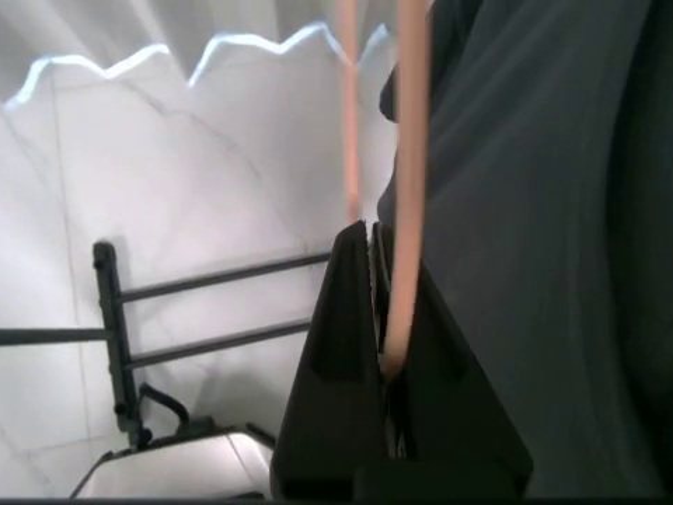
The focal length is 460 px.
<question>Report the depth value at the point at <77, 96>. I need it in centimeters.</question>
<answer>The camera sees the point at <77, 96> at a depth of 104.6cm.</answer>
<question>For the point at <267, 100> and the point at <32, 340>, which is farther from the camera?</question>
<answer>Of the point at <267, 100> and the point at <32, 340>, the more distant from the viewpoint is the point at <267, 100>.</answer>
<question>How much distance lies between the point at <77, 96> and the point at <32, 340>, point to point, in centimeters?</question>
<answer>Taking depth into account, the point at <77, 96> and the point at <32, 340> are 64.4cm apart.</answer>
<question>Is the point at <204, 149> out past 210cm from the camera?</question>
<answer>no</answer>
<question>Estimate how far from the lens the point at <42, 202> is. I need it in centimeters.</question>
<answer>The estimated depth of the point at <42, 202> from the camera is 100.6cm.</answer>
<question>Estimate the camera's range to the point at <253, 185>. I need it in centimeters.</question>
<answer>In camera coordinates, the point at <253, 185> has a depth of 105.3cm.</answer>
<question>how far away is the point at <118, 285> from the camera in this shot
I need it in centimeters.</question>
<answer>Measured from the camera, the point at <118, 285> is 99.2cm away.</answer>
